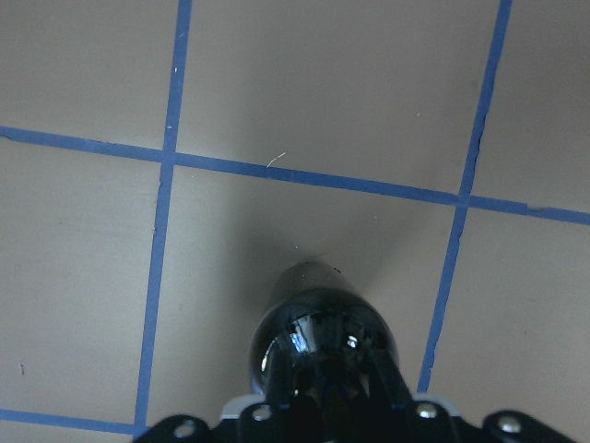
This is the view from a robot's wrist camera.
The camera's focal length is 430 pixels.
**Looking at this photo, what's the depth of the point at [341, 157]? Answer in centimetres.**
34.2 cm.

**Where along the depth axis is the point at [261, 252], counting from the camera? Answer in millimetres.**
352 mm.

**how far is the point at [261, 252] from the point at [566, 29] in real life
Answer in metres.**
0.299 m.

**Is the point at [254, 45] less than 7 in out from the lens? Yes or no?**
No.

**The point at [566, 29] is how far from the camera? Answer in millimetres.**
332 mm.

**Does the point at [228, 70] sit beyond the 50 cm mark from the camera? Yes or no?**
No.

